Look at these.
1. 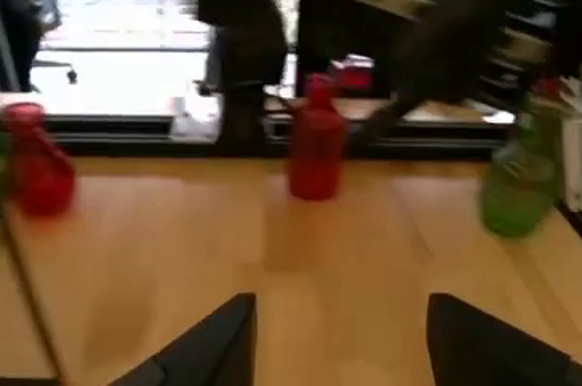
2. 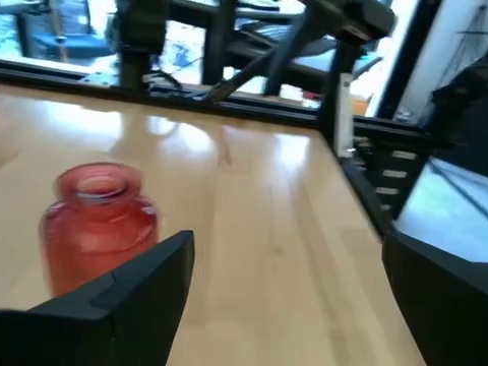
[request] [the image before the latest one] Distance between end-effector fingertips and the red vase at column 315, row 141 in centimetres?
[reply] Measured from the fingertips, the red vase at column 315, row 141 is 42 centimeters away.
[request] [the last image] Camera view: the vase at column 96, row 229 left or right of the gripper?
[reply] Relative to my fingers, the vase at column 96, row 229 is on my left.
